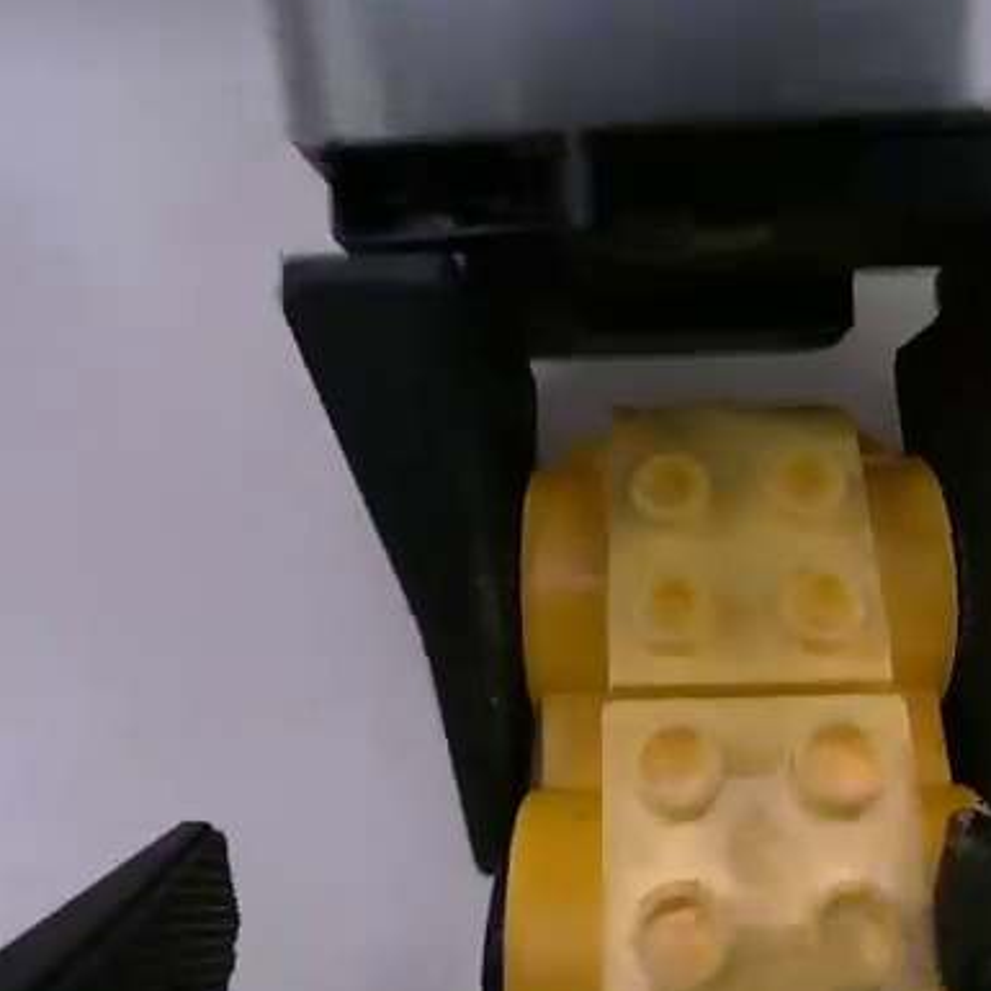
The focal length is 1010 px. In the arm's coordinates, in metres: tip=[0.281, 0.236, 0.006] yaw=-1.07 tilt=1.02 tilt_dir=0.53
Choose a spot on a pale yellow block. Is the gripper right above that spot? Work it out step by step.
Pale yellow block: at (768, 966)
Spot straight below the gripper: (586, 891)
Offset right in the image ≈ 0.017 m
Offset up in the image ≈ -0.007 m
Image right, in the arm's axes = (cos(yaw), sin(yaw)) = (cos(-1.07), sin(-1.07)) = (0.480, -0.877)
Image up, in the arm's axes = (-sin(yaw), cos(yaw)) = (0.877, 0.480)
Move = offset right · image right + offset up · image up = 0.017 · (0.480, -0.877) + (-0.007) · (0.877, 0.480) = (0.002, -0.018) m
Goal = tip + move = (0.281, 0.236) + (0.002, -0.018) = (0.283, 0.218) m
Length of the move = √(0.002² + (-0.018)²) = 0.018 m
Lined up (within 0.02 m)? 0.018 < 0.02, so yes
